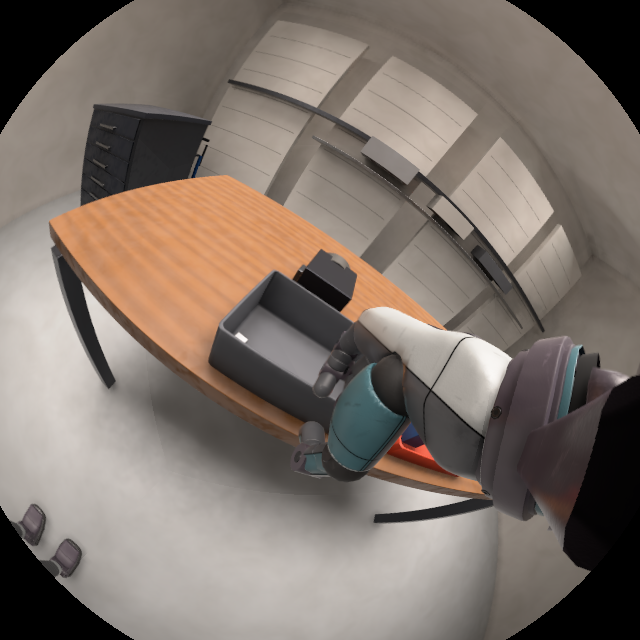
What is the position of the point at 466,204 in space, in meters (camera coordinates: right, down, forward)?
(1.525, -1.202, 1.753)

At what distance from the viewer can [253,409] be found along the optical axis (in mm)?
299

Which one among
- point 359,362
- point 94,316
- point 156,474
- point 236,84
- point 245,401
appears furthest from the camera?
point 236,84

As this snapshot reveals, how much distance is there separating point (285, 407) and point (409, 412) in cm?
26.3

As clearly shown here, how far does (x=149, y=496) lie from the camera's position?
0.509 meters

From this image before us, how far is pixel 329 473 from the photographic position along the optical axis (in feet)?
0.345

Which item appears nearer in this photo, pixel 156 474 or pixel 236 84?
pixel 156 474

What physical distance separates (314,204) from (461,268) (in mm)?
1804

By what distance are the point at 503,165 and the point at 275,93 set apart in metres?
2.466

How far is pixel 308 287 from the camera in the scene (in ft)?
1.450

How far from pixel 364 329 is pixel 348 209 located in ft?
7.661

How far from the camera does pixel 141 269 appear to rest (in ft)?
1.060

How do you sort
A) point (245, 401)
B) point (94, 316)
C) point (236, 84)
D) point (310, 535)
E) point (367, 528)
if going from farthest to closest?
point (236, 84) > point (367, 528) > point (94, 316) > point (310, 535) > point (245, 401)

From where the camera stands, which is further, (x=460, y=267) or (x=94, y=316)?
(x=460, y=267)

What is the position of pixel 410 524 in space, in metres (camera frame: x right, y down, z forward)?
(0.613, 1.385, 0.967)

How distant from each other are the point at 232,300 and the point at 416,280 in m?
2.403

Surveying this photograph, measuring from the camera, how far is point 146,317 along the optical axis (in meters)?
0.282

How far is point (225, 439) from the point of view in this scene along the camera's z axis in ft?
2.917

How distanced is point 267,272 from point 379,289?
0.492 m

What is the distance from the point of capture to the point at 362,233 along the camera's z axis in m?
2.255

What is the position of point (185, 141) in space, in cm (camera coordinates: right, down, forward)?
(-78.9, -104.7, 83.8)

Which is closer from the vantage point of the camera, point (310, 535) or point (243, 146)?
point (310, 535)

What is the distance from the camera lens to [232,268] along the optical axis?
1.544 feet
